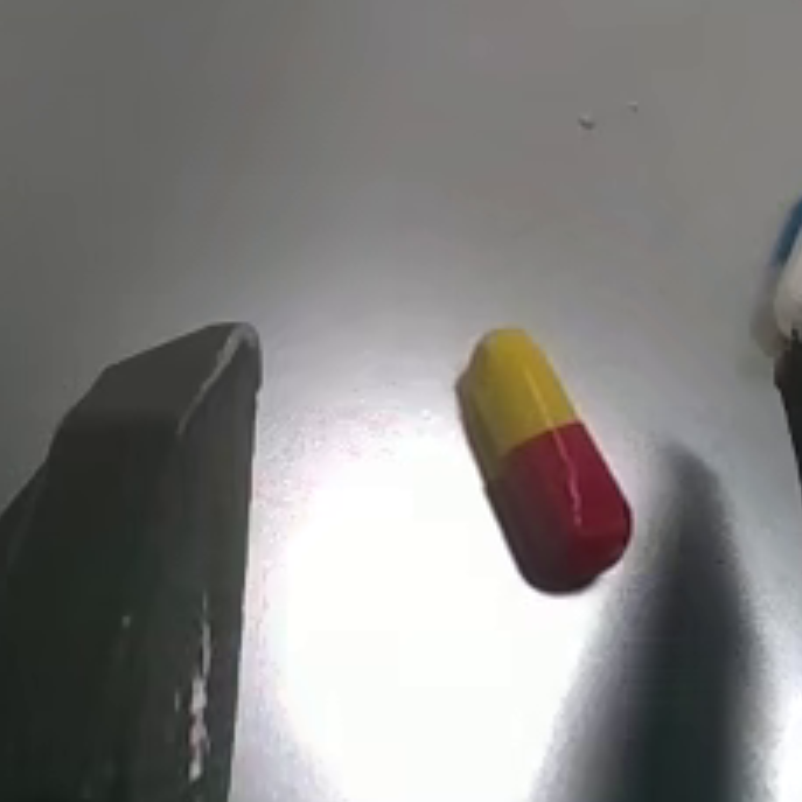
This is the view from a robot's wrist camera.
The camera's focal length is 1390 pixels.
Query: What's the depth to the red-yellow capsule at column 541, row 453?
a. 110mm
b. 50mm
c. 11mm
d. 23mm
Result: a.
